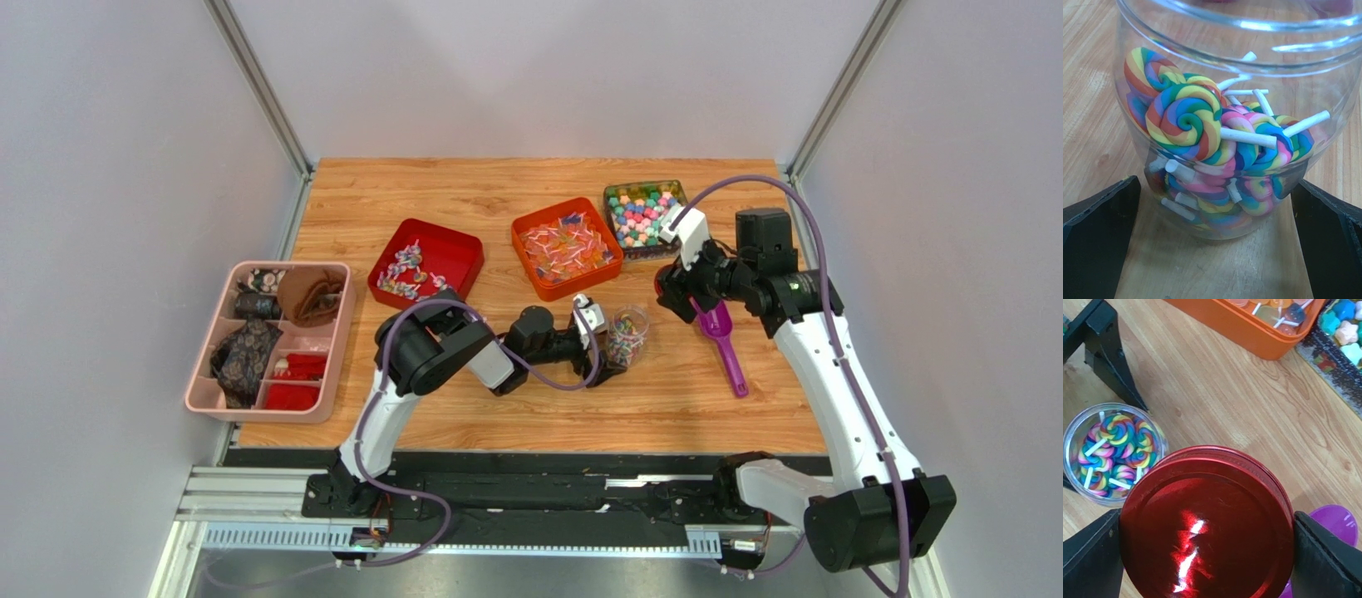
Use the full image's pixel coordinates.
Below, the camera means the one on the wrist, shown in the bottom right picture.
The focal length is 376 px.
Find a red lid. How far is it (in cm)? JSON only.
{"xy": [1211, 571], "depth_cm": 12.7}
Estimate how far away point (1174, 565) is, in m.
0.129
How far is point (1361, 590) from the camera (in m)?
0.075
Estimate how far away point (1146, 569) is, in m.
0.132
